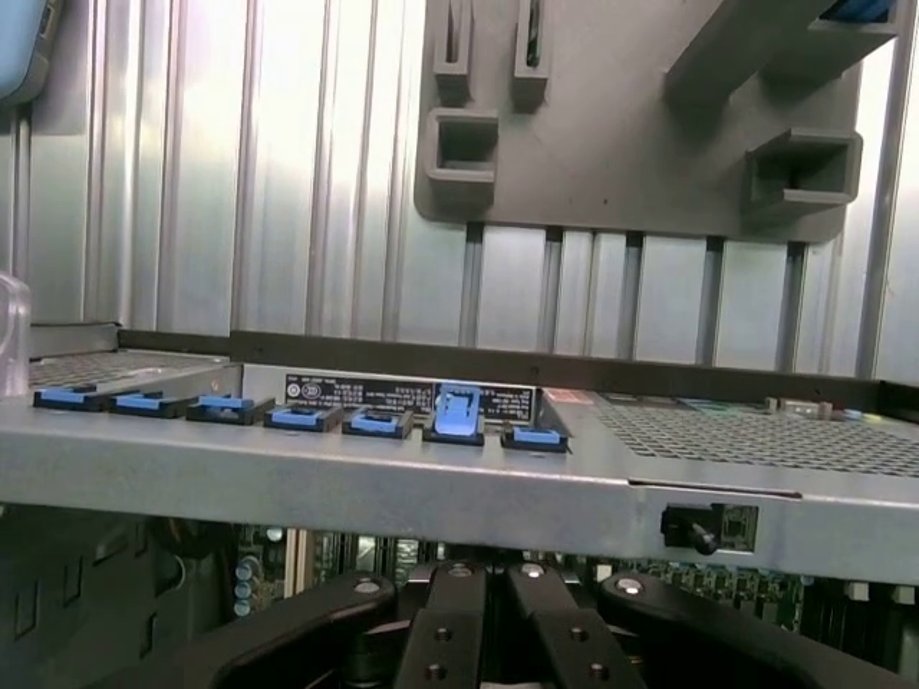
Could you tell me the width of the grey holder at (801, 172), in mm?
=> 47 millimetres.
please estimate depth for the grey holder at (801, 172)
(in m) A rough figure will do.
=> 0.26 metres.
